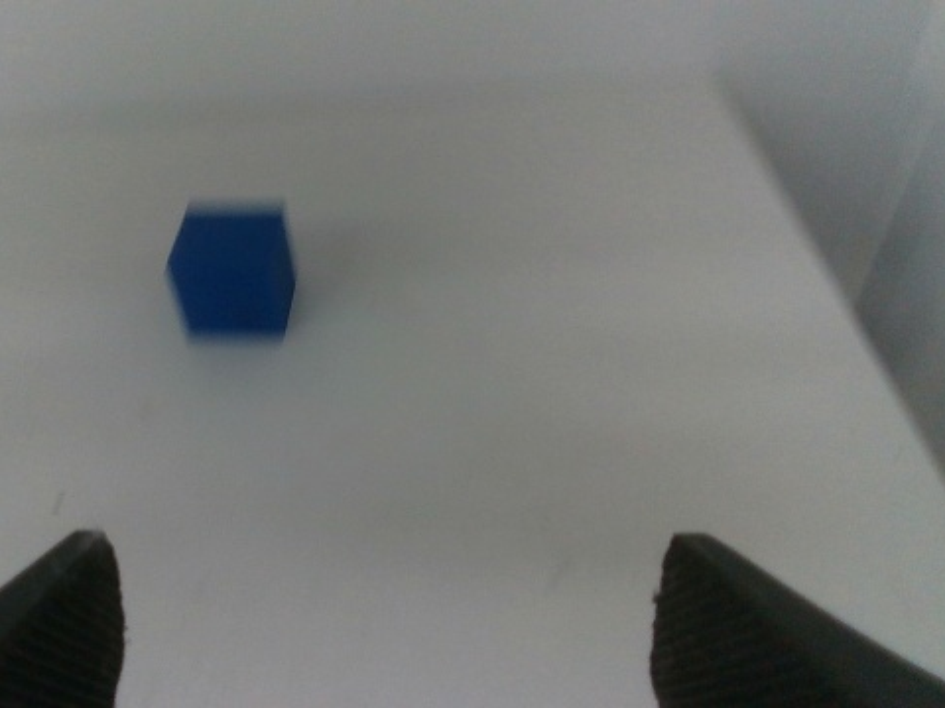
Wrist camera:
How far does the hand have to reach forward to get level with the blue cube? No need to be exact.
Around 30 centimeters forward.
How big is the sideways gap from the hand to the blue cube, and which way? No need to be exact.
My estimate is 6 centimeters to the left.
